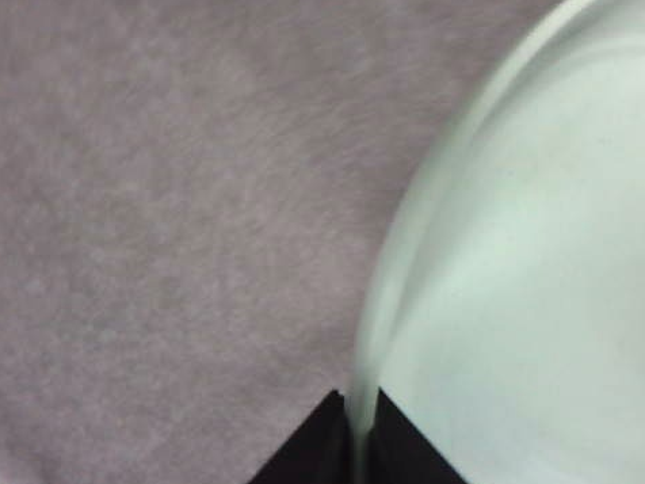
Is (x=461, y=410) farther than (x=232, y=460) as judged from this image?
No

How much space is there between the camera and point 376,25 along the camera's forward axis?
24.6cm

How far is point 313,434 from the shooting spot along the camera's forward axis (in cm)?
10.3

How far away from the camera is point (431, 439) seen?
14.2 centimetres

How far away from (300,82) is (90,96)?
7.7 centimetres

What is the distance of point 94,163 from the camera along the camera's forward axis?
0.234 meters

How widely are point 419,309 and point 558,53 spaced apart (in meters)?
0.061

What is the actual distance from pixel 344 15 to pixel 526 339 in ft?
0.503

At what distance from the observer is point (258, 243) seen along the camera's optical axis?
0.244 m

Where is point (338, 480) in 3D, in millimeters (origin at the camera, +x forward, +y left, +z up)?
(98, -3, -39)

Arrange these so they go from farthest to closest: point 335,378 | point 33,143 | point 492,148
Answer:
1. point 335,378
2. point 33,143
3. point 492,148

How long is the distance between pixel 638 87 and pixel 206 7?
0.524ft

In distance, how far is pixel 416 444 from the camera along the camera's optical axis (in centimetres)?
9.8

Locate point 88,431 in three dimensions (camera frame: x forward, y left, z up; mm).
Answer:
(239, 89, -73)

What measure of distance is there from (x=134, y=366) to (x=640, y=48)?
200 mm

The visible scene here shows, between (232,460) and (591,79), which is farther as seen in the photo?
(232,460)

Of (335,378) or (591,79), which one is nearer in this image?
(591,79)

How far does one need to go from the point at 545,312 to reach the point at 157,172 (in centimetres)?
15.3

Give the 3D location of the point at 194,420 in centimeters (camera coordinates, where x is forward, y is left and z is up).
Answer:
(24.5, 5.1, -7.1)

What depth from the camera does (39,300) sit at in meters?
0.234

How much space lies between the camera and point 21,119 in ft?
0.756

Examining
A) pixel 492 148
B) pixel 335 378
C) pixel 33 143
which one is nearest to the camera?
pixel 492 148

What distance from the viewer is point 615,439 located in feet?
0.543
